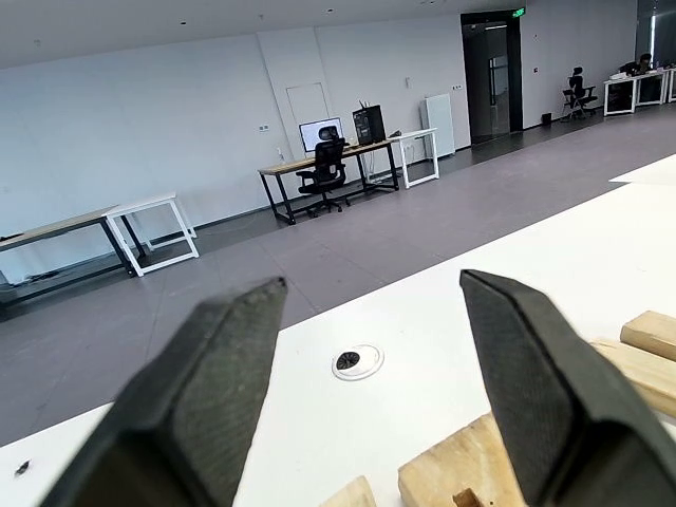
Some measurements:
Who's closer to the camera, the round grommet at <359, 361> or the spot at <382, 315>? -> The round grommet at <359, 361>.
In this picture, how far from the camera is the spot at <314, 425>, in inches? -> 12.1in.
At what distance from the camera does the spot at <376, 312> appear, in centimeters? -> 45.2cm.
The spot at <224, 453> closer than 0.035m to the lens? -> No.
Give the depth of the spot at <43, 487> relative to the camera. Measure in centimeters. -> 30.6cm.
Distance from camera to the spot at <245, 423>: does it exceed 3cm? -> Yes.
